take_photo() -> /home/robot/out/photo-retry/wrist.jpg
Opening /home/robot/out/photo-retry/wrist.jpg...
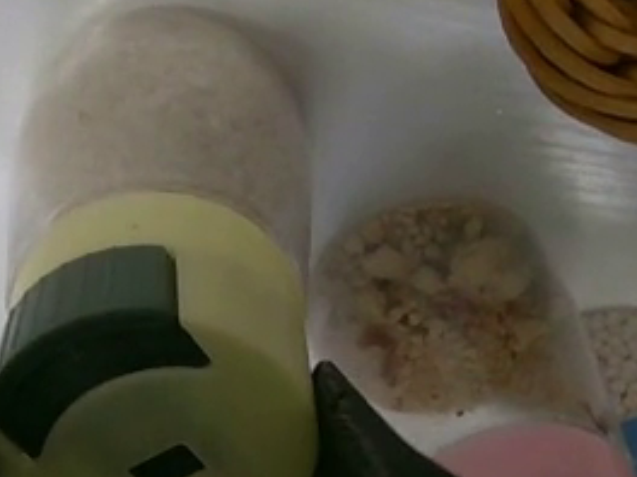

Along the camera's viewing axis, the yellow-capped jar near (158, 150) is 161 mm out.
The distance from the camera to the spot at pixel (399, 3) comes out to 209 mm.
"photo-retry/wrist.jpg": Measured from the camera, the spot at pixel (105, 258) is 126 mm away.
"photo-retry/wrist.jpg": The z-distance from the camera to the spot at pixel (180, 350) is 118 mm.
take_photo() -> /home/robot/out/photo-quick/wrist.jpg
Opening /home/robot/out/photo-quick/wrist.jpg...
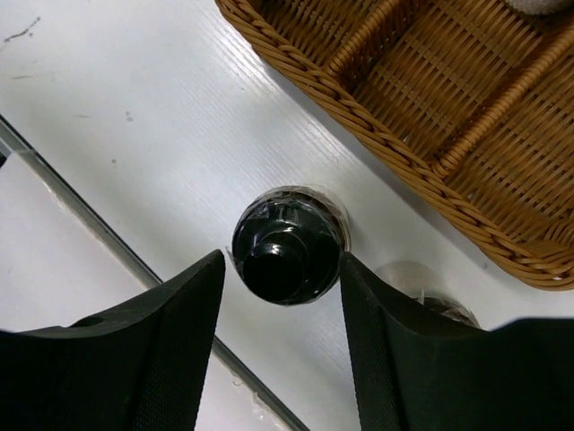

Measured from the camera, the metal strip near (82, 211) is 307 mm away.
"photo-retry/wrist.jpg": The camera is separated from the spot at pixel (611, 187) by 240 mm.
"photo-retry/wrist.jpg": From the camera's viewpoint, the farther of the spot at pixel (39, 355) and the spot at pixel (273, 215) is the spot at pixel (273, 215).
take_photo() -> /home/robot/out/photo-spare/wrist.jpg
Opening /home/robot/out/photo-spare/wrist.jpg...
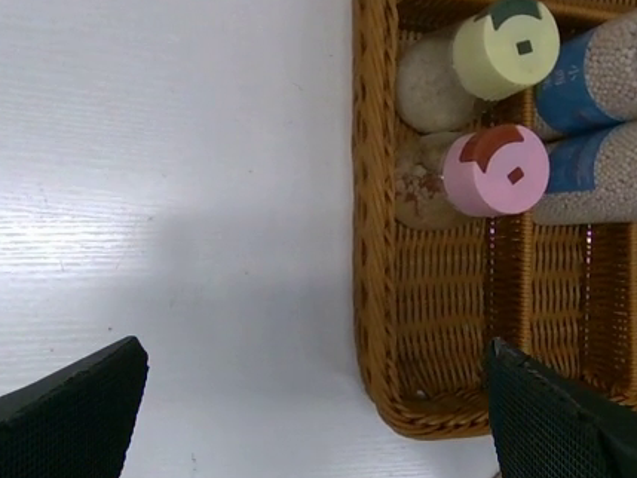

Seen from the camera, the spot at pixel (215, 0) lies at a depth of 379 mm.
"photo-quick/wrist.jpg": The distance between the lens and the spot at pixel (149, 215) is 299 mm.
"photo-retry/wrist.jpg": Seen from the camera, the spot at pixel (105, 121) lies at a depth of 172 mm.
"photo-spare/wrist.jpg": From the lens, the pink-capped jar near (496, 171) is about 299 mm away.
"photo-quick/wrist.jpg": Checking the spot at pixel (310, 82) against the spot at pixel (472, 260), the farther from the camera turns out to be the spot at pixel (472, 260).
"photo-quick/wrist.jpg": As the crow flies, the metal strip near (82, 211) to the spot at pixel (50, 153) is 59 mm.
